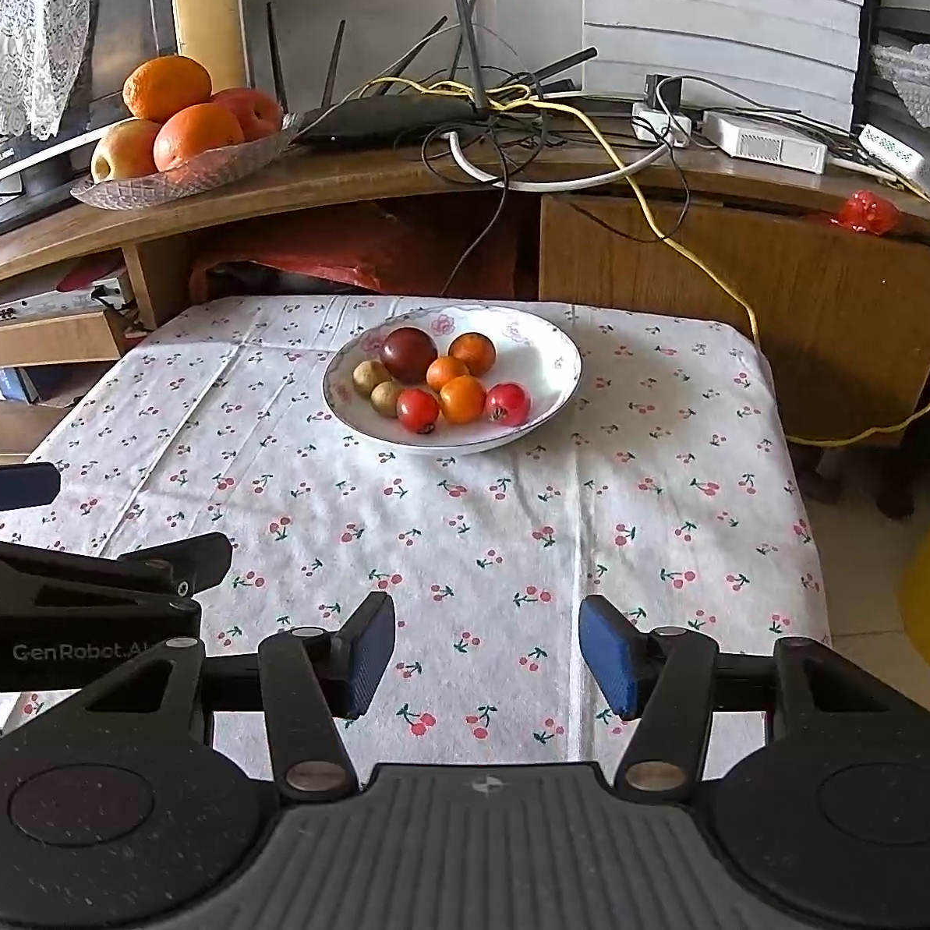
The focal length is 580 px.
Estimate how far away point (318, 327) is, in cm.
50.5
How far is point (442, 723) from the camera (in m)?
0.24
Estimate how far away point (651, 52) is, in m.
0.59
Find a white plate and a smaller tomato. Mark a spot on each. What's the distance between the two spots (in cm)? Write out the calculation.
White plate: pixel (536, 354), depth ~ 43.4 cm
Smaller tomato: pixel (507, 400), depth ~ 37.0 cm
Difference in the image plane ~ 4.9 cm
Depth difference = 43.4 - 37.0 = 6.4 cm
Total distance = sqrt(difference in the image plane**2 + depth difference**2) = sqrt(4.9**2 + 6.4**2) = 8.1 cm
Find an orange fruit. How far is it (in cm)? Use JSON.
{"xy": [168, 83], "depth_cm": 39.9}
